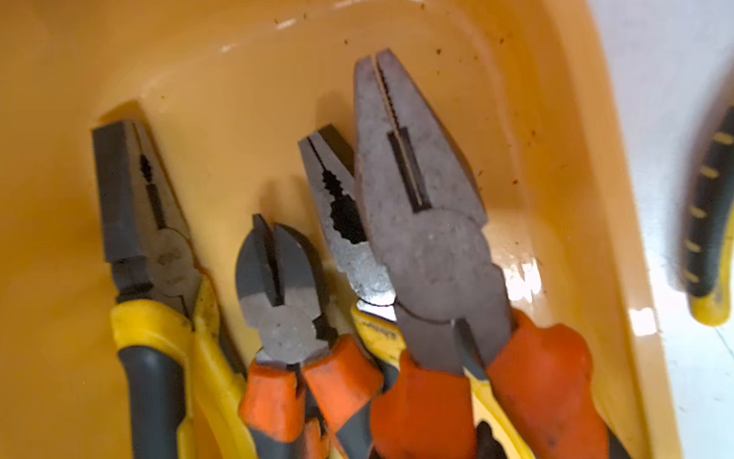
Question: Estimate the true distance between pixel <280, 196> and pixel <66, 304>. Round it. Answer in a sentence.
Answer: The distance separating pixel <280, 196> and pixel <66, 304> is roughly 7 cm.

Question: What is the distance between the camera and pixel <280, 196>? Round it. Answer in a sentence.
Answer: Looking through the camera, pixel <280, 196> is about 16 cm away.

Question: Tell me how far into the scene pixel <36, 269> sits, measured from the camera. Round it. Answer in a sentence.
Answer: The camera depth at pixel <36, 269> is 14 cm.

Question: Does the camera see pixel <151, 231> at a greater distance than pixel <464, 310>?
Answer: yes

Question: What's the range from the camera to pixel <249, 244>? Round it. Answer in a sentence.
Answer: Pixel <249, 244> sits 14 cm from the camera.

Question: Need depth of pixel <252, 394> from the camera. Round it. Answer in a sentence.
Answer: The camera depth at pixel <252, 394> is 15 cm.

